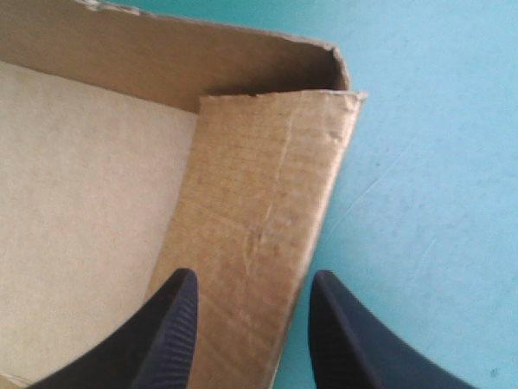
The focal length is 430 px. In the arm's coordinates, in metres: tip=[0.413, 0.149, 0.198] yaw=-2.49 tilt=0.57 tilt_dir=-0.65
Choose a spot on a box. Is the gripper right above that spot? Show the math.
Box: pixel (150, 145)
Going straight down, the gripper lands at: (283, 285)
Offset right in the picture ~ -0.081 m
Offset up in the picture ~ 0.080 m
Picture right, in the arm's axes = (cos(yaw), sin(yaw)) = (cos(-2.49), sin(-2.49)) = (-0.795, -0.606)
Picture up, in the arm's axes = (-sin(yaw), cos(yaw)) = (0.606, -0.795)
Move = offset right * picture right + offset up * picture up = -0.081 * (-0.795, -0.606) + 0.080 * (0.606, -0.795) = (0.113, -0.015) m
Target = tip + move = (0.413, 0.149) + (0.113, -0.015) = (0.526, 0.134) m
Distance to move = sqrt(0.113**2 + (-0.015)**2) = 0.114 m
Lined up (within 0.02 m)? 0.114 >= 0.02, so no
